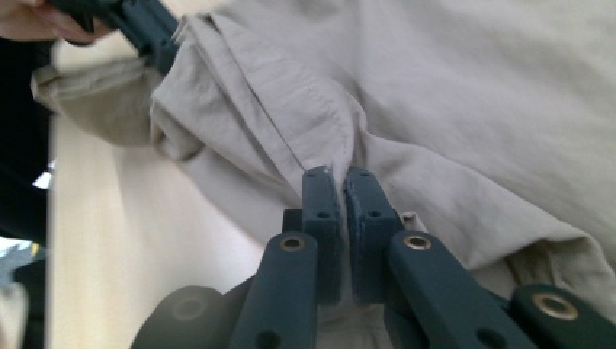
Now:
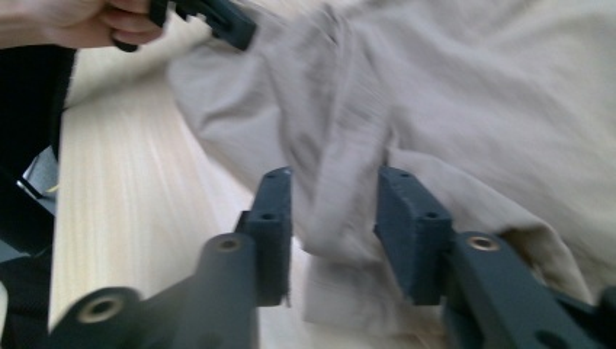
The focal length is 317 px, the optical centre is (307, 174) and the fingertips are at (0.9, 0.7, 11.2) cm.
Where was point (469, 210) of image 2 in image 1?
[480, 216]
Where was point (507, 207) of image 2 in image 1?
[532, 213]
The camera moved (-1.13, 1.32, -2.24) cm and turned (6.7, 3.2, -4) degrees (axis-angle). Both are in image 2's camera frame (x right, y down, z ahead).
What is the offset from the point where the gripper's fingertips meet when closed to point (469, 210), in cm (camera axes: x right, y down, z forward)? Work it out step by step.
Match in image 1: (480, 216)
Lens distortion: small
Without the rotation = (480, 216) rotated by (-6.7, -3.2, 4) degrees = (457, 264)
Parallax in y = 264 − 210 = 54 px
Pixels from centre = 264 − 174 = 90 px
Depth = (focal length × move down − pixels from centre × move ahead) ÷ parallax = (317 × 1.32 − 90 × (-2.24)) ÷ 54 = (418.44 − (-201.6)) ÷ 54 = 620.04 ÷ 54 = 11.5 cm
Right of the camera = (x − centre x) × depth ÷ focal length = (469 − 307) × 11.5 ÷ 317 = 5.9 cm
Down from the camera = (y − centre y) × depth ÷ focal length = (210 − 174) × 11.5 ÷ 317 = 1.3 cm
From the fingertips = (right, down, depth) − fingertips = (5.9, 1.3, 11.5) − (0.9, 0.7, 11.2) = (5.0, 0.6, 0.3) cm
Between the fingers? no
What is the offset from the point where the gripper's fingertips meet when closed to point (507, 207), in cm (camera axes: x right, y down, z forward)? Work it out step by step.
Match in image 1: (532, 213)
Lens distortion: small
Without the rotation = (532, 213) rotated by (-6.7, -3.2, 4) degrees = (507, 264)
Parallax in y = 264 − 207 = 57 px
Pixels from centre = 264 − 174 = 90 px
Depth = (focal length × move down − pixels from centre × move ahead) ÷ parallax = (317 × 1.32 − 90 × (-2.24)) ÷ 57 = (418.44 − (-201.6)) ÷ 57 = 620.04 ÷ 57 = 10.9 cm
Right of the camera = (x − centre x) × depth ÷ focal length = (507 − 307) × 10.9 ÷ 317 = 6.9 cm
Down from the camera = (y − centre y) × depth ÷ focal length = (207 − 174) × 10.9 ÷ 317 = 1.1 cm
From the fingertips = (right, down, depth) − fingertips = (6.9, 1.1, 10.9) − (0.9, 0.7, 11.2) = (6.0, 0.4, -0.3) cm
Between the fingers? no
